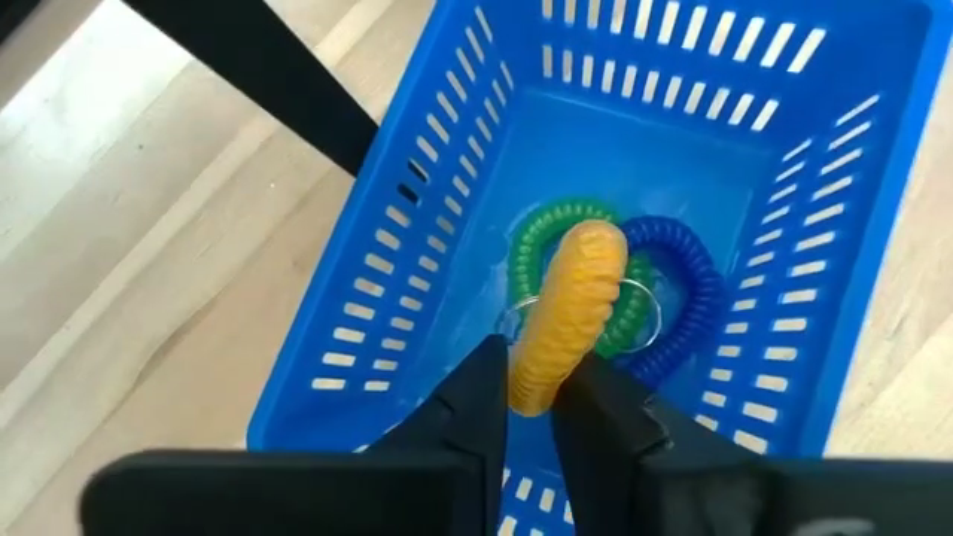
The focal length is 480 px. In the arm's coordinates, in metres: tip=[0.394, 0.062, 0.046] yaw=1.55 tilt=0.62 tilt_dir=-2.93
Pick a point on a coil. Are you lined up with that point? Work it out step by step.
Coil: at (539, 372)
Going straight down, the gripper lands at: (525, 356)
Gap right in the image ≈ 0.004 m
Gap up in the image ≈ -0.005 m
Image right, in the arm's axes = (cos(yaw), sin(yaw)) = (cos(1.55), sin(1.55)) = (0.021, 1.000)
Image up, in the arm's axes = (-sin(yaw), cos(yaw)) = (-1.000, 0.021)
Move = gap right · image right + gap up · image up = 0.004 · (0.021, 1.000) + (-0.005) · (-1.000, 0.021) = (0.005, 0.004) m
Goal = tip + move = (0.394, 0.062) + (0.005, 0.004) = (0.399, 0.066) m
Distance to move = √(0.005² + 0.004²) = 0.006 m
Lined up (within 0.02 m)? 0.006 < 0.02, so yes
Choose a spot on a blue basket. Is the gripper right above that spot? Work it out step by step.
Blue basket: at (447, 224)
Going straight down, the gripper lands at: (525, 356)
Gap right in the image ≈ -0.027 m
Gap up in the image ≈ 0.046 m
Image right, in the arm's axes = (cos(yaw), sin(yaw)) = (cos(1.55), sin(1.55)) = (0.021, 1.000)
Image up, in the arm's axes = (-sin(yaw), cos(yaw)) = (-1.000, 0.021)
Move = gap right · image right + gap up · image up = -0.027 · (0.021, 1.000) + 0.046 · (-1.000, 0.021) = (-0.047, -0.026) m
Goal = tip + move = (0.394, 0.062) + (-0.047, -0.026) = (0.347, 0.036) m
Distance to move = √((-0.047)² + (-0.026)²) = 0.054 m
Lined up (within 0.02 m)? 0.054 ≥ 0.02, so no
